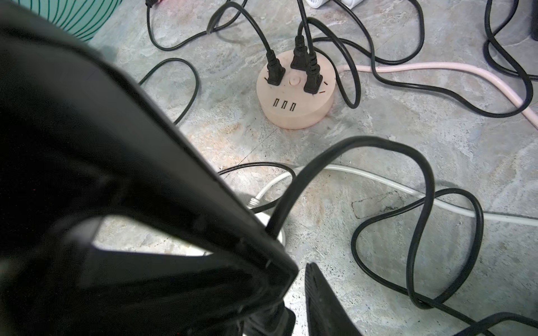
**Question:** Relative to the gripper's current aim, how far over and up or down is the round peach hub at (295,92)? No need to be exact.
**Answer:** 3 centimetres to the right / 6 centimetres up

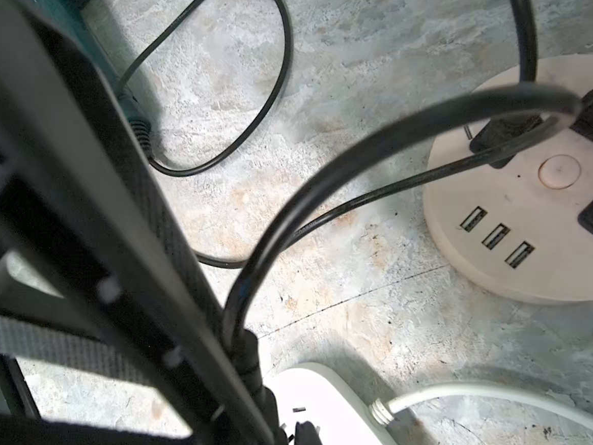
**Question:** Relative to the gripper's current aim, how far over and up or down is the round peach hub at (524,272)? No need to be exact.
**Answer:** 12 centimetres to the right / 1 centimetre up

